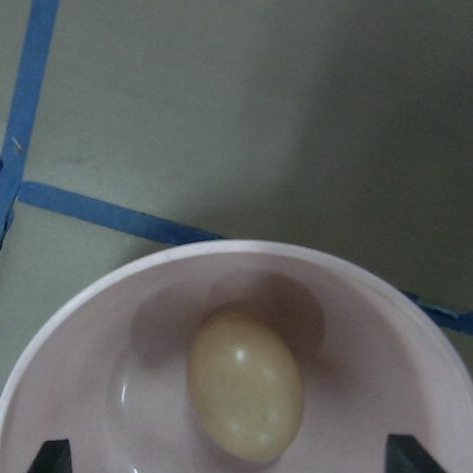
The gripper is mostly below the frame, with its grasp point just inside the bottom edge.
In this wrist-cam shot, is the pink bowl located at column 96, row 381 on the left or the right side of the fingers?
left
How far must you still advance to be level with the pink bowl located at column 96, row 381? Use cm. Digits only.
3.1
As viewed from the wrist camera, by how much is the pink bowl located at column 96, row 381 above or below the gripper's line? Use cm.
1.2 up
